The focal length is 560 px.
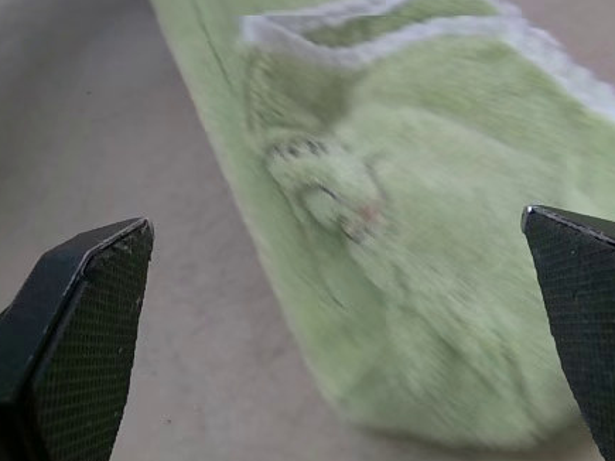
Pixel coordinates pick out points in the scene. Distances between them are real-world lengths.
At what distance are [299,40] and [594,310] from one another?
5.53 inches

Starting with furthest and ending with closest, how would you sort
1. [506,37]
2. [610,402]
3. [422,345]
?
[506,37] > [422,345] > [610,402]

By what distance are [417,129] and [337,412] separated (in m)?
0.086

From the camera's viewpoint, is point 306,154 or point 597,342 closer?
point 597,342

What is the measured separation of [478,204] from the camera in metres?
0.143

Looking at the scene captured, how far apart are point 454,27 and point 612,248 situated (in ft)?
0.470

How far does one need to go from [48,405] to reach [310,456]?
9.6 cm

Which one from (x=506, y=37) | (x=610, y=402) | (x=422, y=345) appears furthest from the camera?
(x=506, y=37)

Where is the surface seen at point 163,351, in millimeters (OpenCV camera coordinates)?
(-42, 35, 165)

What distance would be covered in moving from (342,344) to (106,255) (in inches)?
3.41

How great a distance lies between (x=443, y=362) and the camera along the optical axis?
13.6 cm

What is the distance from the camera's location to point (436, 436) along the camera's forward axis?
0.138m

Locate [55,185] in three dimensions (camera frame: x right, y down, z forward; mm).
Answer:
(-95, -17, 206)

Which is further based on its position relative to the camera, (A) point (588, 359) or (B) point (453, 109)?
(B) point (453, 109)

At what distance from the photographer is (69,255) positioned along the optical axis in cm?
7.5

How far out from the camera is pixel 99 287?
0.074 meters

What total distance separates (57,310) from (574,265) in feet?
0.240

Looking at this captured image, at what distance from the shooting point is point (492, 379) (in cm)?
13.1

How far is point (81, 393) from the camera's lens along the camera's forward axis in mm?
68

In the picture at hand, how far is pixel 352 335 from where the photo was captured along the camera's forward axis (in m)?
0.151

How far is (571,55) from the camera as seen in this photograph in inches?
8.43

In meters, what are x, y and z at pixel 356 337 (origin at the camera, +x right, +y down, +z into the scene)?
(0.013, 0.028, 0.150)

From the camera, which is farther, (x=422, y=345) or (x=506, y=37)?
(x=506, y=37)
